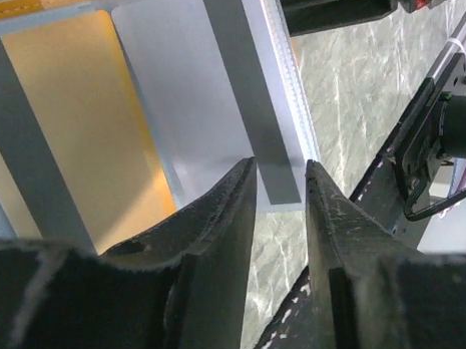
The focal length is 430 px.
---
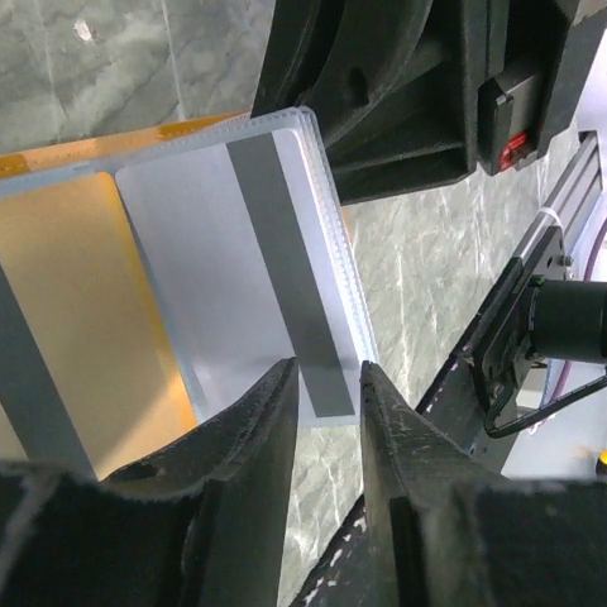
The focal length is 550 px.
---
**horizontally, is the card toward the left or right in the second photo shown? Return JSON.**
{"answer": "left"}

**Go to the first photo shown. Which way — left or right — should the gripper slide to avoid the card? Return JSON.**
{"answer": "right"}

